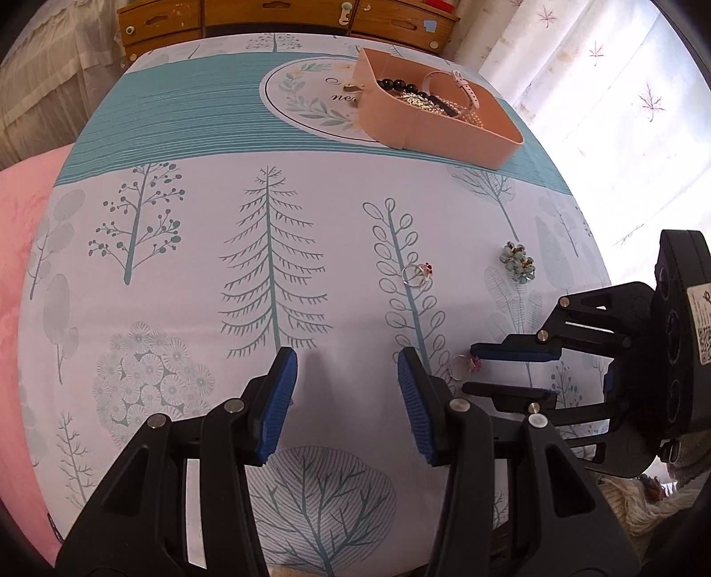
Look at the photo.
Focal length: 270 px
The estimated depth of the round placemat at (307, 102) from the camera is 9.1 in.
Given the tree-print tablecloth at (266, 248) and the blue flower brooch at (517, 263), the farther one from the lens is the blue flower brooch.
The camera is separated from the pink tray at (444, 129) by 8.0 in.
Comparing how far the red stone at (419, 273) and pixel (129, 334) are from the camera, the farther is the red stone at (419, 273).
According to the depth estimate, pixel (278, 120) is 8.3 in from the camera.
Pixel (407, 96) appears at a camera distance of 9.1 in.
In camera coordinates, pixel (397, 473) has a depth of 5.1 in.
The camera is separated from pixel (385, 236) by 7.3 in.
